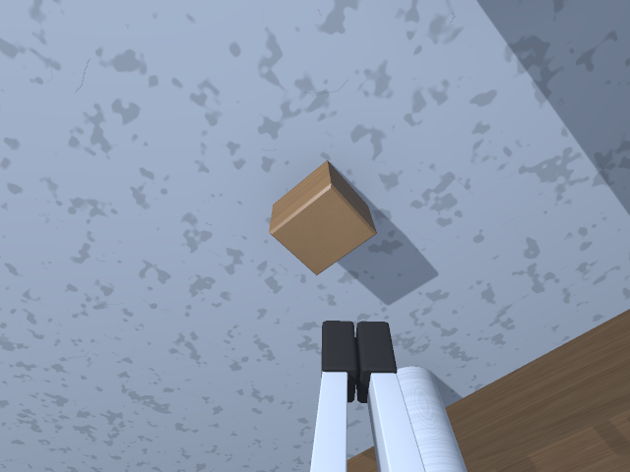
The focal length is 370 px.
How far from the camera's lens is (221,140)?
0.165m

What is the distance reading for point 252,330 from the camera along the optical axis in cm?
22.9

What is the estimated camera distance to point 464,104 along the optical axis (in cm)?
15.9

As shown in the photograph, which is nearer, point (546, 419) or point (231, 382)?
point (231, 382)

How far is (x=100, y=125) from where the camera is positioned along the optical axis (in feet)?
0.524

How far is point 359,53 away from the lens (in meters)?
0.148

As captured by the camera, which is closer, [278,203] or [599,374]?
[278,203]

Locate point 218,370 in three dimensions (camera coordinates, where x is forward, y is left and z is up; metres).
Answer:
(0.248, 0.066, -0.091)

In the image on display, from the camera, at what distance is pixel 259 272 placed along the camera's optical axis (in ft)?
0.673

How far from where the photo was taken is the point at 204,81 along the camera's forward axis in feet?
0.497

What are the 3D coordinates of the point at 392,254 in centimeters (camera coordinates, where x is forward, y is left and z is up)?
(20.1, -4.2, -1.0)

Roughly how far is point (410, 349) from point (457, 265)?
71mm

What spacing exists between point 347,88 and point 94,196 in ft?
0.428

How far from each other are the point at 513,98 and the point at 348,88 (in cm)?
7.2

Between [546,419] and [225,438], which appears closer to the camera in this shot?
[225,438]

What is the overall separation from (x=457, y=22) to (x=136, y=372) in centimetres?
26.9

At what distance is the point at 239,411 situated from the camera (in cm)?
27.4

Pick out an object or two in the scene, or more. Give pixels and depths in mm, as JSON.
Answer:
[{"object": "cylinder", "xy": [429, 421], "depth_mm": 217}, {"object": "block", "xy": [321, 219], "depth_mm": 155}]
